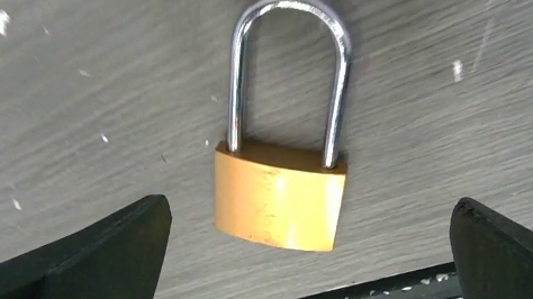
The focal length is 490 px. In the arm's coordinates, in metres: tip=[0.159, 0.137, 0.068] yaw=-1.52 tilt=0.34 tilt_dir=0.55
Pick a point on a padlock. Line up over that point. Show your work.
Padlock: pixel (280, 183)
Going straight down, the gripper lands at: (332, 115)
Gap right in the picture ≈ -0.019 m
Gap up in the picture ≈ -0.028 m
Picture right, in the arm's axes = (cos(yaw), sin(yaw)) = (cos(-1.52), sin(-1.52)) = (0.051, -0.999)
Picture up, in the arm's axes = (-sin(yaw), cos(yaw)) = (0.999, 0.051)
Move = gap right · picture right + gap up · picture up = -0.019 · (0.051, -0.999) + (-0.028) · (0.999, 0.051) = (-0.029, 0.018) m
New position = tip + move = (0.159, 0.137) + (-0.029, 0.018) = (0.130, 0.155) m
Length of the move = √((-0.029)² + 0.018²) = 0.034 m
Lined up before moving (within 0.02 m)? 0.034 ≥ 0.02, so no
